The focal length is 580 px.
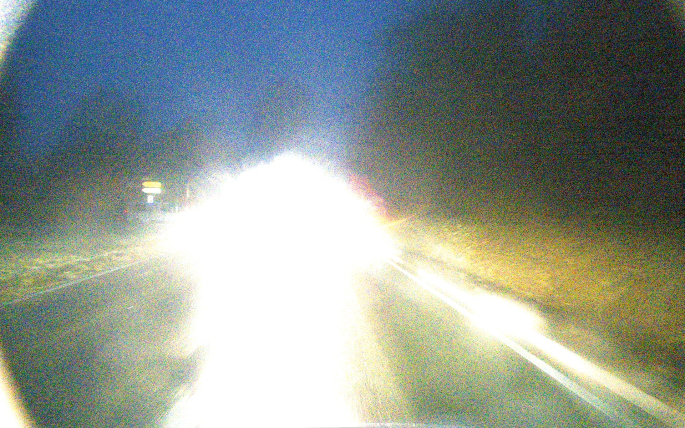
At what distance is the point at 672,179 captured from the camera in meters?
11.4

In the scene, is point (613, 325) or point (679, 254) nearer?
point (613, 325)

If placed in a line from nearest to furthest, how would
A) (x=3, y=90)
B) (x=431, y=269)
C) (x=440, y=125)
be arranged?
1. (x=431, y=269)
2. (x=3, y=90)
3. (x=440, y=125)

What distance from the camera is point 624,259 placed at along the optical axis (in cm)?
953

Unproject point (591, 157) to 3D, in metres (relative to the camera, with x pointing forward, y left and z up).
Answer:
(17.45, -7.37, 1.53)

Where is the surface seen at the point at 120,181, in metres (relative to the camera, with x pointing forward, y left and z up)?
(31.38, 12.39, 1.49)

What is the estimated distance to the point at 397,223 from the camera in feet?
120

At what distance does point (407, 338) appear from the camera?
719 cm

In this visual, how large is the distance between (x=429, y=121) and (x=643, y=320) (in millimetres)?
24404

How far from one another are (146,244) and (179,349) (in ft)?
49.7

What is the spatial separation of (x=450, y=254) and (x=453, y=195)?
13.0 m

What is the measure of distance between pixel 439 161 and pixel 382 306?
25133 millimetres

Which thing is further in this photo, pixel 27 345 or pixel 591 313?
pixel 591 313

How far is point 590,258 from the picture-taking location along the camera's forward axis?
1051 cm

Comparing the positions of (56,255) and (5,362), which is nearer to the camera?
(5,362)

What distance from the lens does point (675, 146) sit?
45.2 ft

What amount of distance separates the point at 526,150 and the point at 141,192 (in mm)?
20891

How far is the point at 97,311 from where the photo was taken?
26.9 feet

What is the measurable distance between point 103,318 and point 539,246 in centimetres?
938

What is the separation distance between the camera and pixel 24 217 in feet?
142

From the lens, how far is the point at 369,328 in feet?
25.5

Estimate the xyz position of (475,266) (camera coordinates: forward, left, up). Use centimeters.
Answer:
(1472, -324, -137)

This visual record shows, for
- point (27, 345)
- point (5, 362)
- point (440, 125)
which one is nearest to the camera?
point (5, 362)
